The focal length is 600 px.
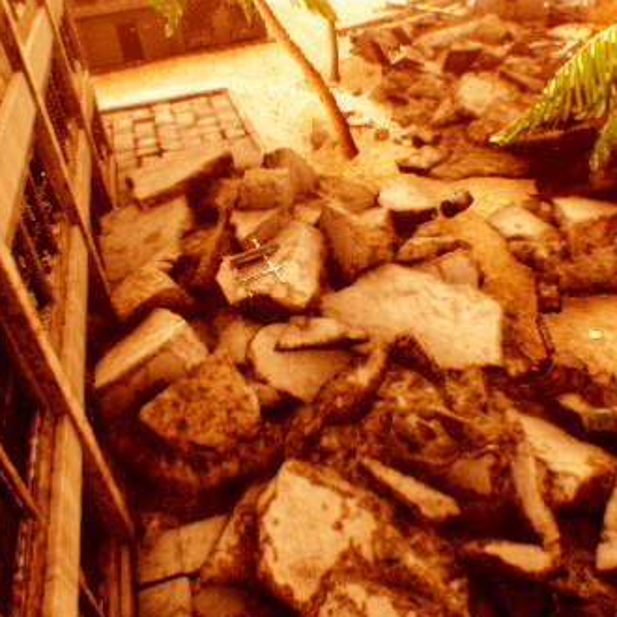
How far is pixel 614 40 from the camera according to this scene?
813cm

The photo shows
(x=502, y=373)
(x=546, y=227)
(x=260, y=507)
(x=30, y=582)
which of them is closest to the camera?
(x=30, y=582)

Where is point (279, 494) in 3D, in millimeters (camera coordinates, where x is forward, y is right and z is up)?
(9319, -457, -2786)

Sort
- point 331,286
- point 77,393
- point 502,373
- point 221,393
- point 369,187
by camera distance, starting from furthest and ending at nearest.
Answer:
1. point 369,187
2. point 331,286
3. point 502,373
4. point 221,393
5. point 77,393

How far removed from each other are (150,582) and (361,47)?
84.4 feet

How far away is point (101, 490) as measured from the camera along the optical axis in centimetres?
899

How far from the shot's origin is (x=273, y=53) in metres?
31.3

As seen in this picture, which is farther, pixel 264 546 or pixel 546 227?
pixel 546 227

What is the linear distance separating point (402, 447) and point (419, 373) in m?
1.72

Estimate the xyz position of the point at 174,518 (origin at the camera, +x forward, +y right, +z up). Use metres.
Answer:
(10.35, -2.28, -3.51)

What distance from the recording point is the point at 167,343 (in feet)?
32.9

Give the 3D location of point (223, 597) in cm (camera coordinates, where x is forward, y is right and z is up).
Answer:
(935, -130, -432)

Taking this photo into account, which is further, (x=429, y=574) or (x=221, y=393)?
(x=221, y=393)

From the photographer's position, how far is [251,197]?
1407cm

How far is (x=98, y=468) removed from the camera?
8.67 m

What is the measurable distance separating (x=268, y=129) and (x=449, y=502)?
17.0m

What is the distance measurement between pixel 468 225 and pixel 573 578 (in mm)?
9824

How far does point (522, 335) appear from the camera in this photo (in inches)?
558

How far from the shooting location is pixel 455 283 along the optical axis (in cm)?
1466

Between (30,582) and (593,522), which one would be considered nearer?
(30,582)

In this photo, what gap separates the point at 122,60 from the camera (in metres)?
31.4

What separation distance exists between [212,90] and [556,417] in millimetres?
20245

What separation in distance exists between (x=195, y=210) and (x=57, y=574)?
1079cm
